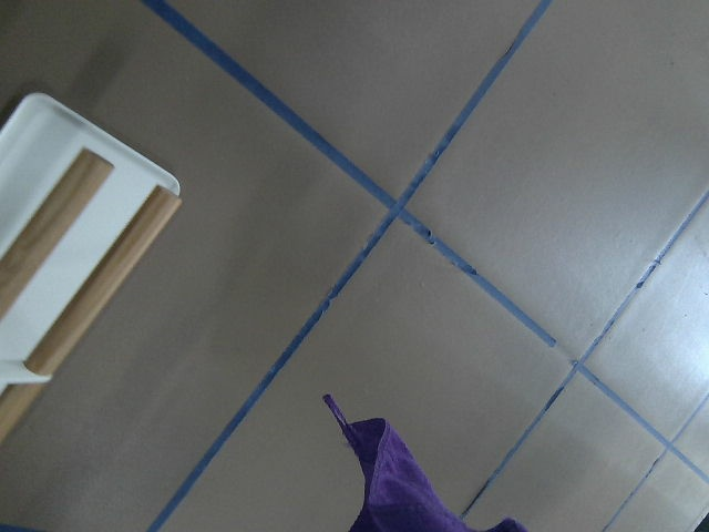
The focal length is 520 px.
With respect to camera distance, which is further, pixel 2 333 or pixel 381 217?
pixel 381 217

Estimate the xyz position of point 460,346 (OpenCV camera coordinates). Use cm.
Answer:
(11.7, 8.6, 57.5)

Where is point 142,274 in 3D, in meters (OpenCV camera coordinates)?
(-0.158, 0.004, 0.384)

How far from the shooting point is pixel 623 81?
0.55 metres

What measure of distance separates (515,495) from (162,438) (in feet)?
1.74

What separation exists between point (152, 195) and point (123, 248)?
0.105 feet

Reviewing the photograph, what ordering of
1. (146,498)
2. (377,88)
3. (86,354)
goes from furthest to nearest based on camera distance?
(146,498)
(377,88)
(86,354)

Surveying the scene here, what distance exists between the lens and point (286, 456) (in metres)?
0.51

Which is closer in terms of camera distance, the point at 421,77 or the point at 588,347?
the point at 421,77

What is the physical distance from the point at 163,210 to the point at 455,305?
0.35m

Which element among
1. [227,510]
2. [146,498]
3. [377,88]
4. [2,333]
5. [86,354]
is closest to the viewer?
[2,333]

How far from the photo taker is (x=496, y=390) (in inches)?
24.99

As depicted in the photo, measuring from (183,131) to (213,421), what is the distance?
252 millimetres

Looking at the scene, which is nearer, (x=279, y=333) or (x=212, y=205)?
(x=212, y=205)

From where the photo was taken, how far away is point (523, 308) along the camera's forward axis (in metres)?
0.60

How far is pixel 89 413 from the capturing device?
403 millimetres

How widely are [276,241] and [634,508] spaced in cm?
92.9

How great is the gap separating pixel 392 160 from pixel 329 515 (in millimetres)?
396

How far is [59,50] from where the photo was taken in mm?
312

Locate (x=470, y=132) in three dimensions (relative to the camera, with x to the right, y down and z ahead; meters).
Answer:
(0.106, -0.126, 0.477)

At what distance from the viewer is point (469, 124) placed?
1.551 feet

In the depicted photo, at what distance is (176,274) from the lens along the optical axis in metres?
0.40

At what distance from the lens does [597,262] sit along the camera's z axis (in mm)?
635
